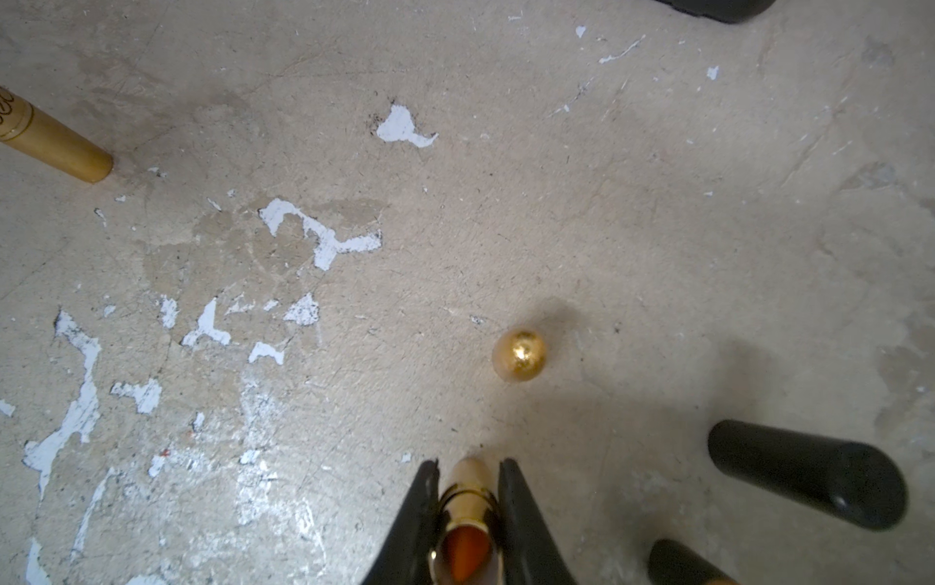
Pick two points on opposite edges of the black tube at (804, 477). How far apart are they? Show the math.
Physical span ≈ 2.0 cm
Opposite edges: (796, 500), (821, 436)
Apparent span = √((821 − 796)² + (500 − 436)²) = 69 px
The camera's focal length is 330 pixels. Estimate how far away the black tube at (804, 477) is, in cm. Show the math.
Depth = focal length × physical span ÷ apparent span = 330 × 2.0 ÷ 69 = 9.6 cm
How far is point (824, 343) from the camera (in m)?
0.138
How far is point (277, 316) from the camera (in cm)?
14.9
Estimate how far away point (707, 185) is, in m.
0.156
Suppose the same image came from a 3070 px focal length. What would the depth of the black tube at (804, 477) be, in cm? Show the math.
Depth = focal length × physical span ÷ apparent span = 3070 × 2.0 ÷ 69 = 89.0 cm
